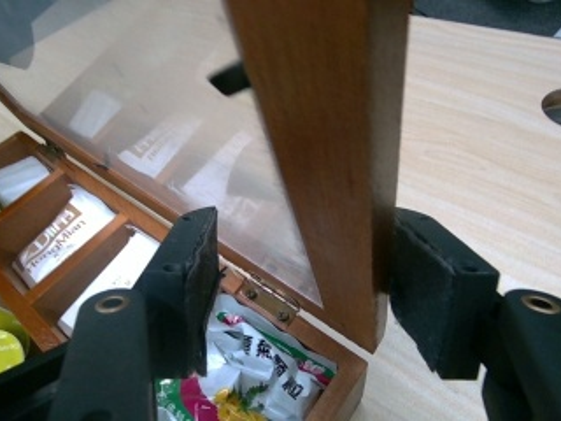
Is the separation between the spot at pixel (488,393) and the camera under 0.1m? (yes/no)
yes
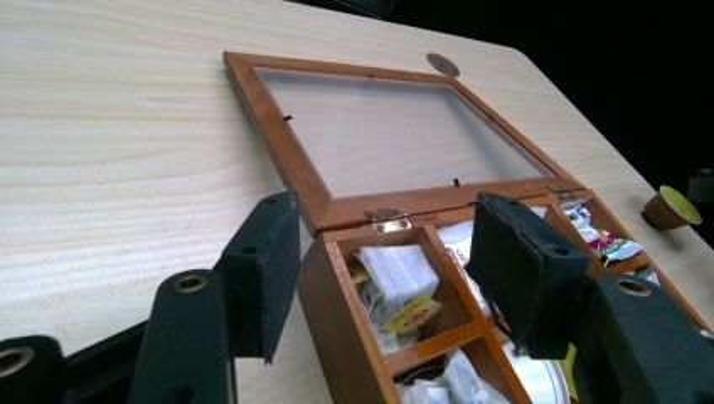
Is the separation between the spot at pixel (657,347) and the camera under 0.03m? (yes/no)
no
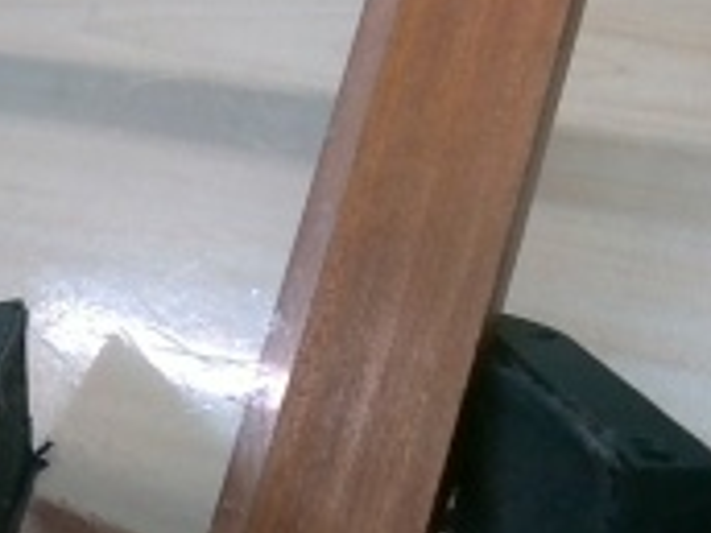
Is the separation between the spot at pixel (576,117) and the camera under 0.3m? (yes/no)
yes
